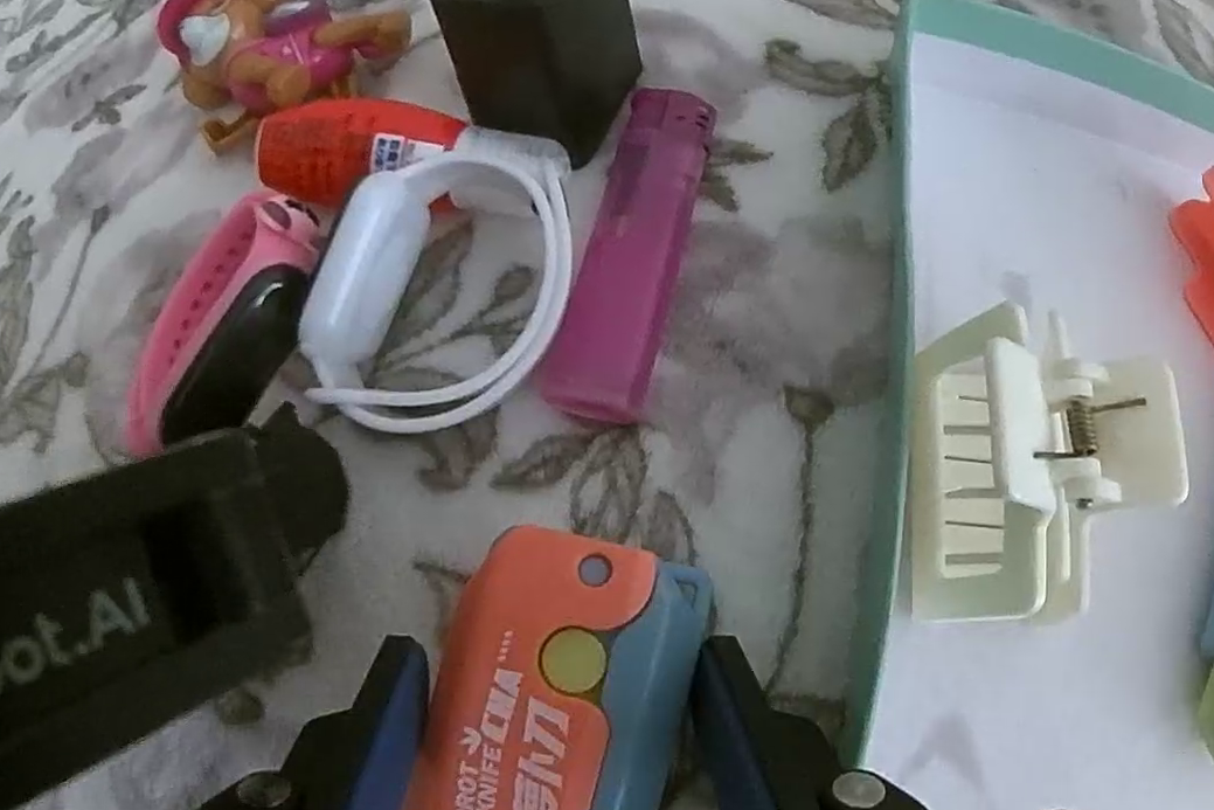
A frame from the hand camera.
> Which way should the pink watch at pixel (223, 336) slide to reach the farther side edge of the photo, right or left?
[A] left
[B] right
[B] right
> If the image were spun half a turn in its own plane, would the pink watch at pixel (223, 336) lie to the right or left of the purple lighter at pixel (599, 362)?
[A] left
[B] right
[B] right
